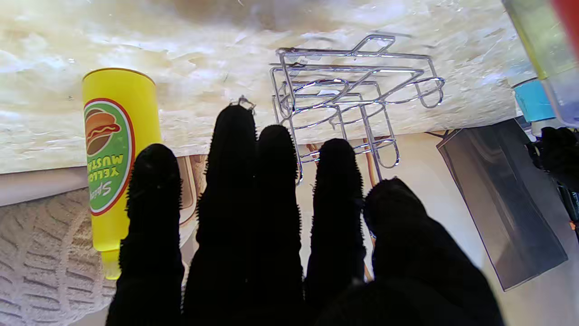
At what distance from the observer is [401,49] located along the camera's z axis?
0.702 ft

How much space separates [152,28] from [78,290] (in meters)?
0.336

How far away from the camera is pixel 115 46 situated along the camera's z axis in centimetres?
14.5

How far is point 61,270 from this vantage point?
0.991ft

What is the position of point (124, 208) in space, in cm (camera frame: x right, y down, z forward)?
(-9.1, 2.8, 14.6)

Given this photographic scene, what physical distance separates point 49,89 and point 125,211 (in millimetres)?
108

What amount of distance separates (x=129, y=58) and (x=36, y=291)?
12.54 inches

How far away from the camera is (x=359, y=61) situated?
0.721ft

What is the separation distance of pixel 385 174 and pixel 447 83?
0.318 m

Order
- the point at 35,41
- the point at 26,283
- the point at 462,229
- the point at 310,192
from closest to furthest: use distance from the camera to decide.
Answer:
the point at 35,41
the point at 26,283
the point at 310,192
the point at 462,229

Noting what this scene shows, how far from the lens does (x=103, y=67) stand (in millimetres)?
160

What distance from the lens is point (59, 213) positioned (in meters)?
0.322

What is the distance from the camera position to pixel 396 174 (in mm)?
622

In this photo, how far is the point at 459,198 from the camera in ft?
2.132

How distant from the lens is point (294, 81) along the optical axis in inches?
8.97

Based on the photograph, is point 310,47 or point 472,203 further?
point 472,203

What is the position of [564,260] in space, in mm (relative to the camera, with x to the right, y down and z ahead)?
(828, 286, 695)

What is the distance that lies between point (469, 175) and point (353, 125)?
47.3 cm

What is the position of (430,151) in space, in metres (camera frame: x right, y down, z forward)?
(0.418, -0.029, 0.675)

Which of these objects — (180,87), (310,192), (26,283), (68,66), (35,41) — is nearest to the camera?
(35,41)

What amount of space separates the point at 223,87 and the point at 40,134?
7.31 inches

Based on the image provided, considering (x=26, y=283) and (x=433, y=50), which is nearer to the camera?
(x=433, y=50)

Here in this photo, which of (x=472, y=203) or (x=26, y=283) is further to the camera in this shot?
(x=472, y=203)
